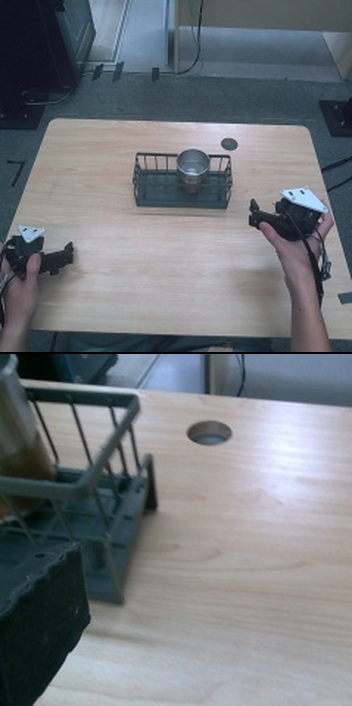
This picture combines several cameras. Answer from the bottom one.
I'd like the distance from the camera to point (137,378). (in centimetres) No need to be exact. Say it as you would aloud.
Two hundred centimetres
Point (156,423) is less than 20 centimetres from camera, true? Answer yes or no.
No
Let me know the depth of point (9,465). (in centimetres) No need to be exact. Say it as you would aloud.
Twenty centimetres
